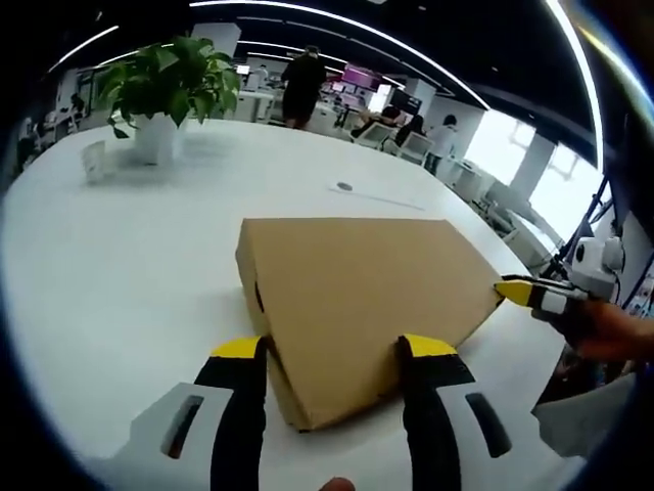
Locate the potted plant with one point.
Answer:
[169, 87]

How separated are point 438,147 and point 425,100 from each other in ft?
11.430

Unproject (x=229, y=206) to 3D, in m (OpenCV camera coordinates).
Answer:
(-0.173, -0.061, 0.321)

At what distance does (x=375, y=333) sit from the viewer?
116 mm

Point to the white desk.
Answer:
(112, 266)

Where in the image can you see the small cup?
[94,162]

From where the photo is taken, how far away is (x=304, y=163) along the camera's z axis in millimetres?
564

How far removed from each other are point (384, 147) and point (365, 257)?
3739 millimetres

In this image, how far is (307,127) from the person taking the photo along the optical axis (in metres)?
2.629

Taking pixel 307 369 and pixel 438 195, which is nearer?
pixel 307 369

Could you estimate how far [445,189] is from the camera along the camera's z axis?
91.4cm

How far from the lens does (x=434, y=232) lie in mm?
230

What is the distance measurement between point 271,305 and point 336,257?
60 millimetres

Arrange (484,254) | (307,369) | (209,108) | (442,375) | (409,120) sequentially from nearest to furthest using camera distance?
(442,375)
(307,369)
(209,108)
(484,254)
(409,120)

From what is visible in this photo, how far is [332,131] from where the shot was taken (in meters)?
2.757

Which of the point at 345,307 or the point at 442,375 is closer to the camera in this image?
the point at 442,375

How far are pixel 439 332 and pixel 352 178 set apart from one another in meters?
0.513

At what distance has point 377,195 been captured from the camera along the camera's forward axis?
536 mm

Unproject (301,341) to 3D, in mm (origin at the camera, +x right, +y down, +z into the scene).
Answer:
(-17, 50, 101)

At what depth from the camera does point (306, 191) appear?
435 mm
